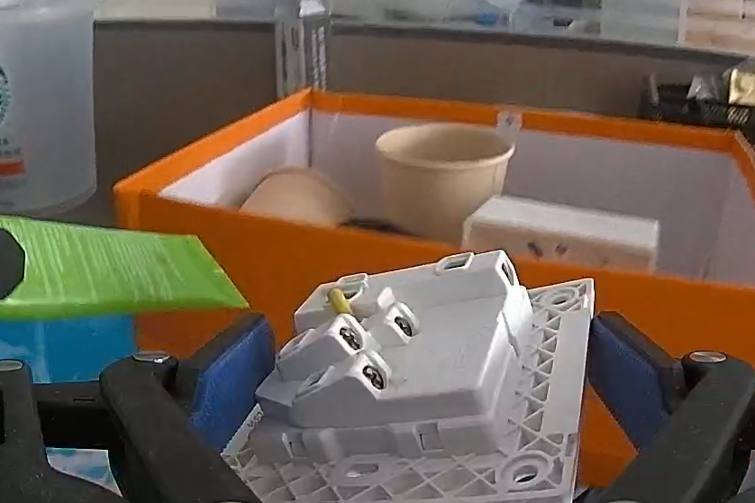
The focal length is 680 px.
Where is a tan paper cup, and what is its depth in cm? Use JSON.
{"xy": [438, 169], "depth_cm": 33.8}
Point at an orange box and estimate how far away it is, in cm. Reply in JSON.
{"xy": [723, 290], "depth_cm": 20.3}
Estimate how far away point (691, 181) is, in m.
0.38
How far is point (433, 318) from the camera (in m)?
0.13
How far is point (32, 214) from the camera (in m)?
0.48
